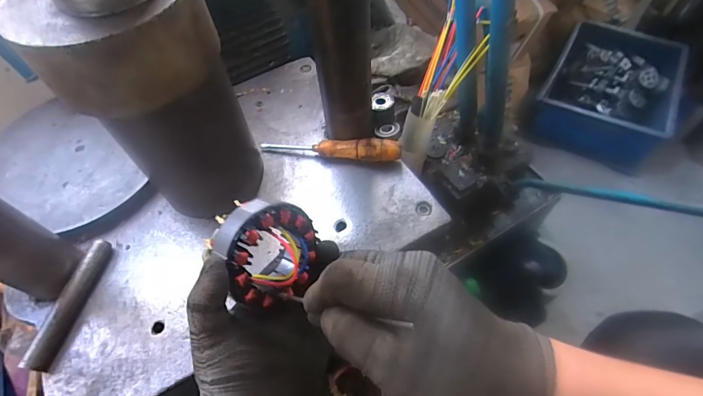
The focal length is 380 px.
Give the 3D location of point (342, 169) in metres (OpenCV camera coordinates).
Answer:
(-0.012, -0.038, 0.501)

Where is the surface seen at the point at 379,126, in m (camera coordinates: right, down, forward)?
(0.039, -0.098, 0.522)

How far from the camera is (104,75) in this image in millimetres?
279

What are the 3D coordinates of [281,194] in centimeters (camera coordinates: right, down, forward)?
(-8.9, -0.5, 48.1)

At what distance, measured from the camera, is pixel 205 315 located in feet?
0.85

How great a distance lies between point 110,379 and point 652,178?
1184 millimetres

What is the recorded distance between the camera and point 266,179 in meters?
0.50

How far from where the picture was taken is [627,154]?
0.94 metres

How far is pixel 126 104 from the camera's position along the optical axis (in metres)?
0.30

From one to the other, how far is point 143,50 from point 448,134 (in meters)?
0.47

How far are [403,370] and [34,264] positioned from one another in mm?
401

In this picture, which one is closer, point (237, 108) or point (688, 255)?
point (237, 108)

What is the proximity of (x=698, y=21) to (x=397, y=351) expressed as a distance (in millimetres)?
1275

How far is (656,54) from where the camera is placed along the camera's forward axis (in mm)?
976

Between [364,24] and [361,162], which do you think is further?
[361,162]

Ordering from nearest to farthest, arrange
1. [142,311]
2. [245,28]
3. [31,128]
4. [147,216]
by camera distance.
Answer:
[142,311] → [147,216] → [31,128] → [245,28]

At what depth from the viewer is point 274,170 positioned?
50.3 cm

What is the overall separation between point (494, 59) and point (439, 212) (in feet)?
0.64

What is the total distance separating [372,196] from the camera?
475 mm

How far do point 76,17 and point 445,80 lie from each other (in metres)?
0.42

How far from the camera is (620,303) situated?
827 mm

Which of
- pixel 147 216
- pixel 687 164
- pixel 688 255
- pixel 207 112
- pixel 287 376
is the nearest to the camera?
pixel 287 376

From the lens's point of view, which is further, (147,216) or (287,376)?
(147,216)
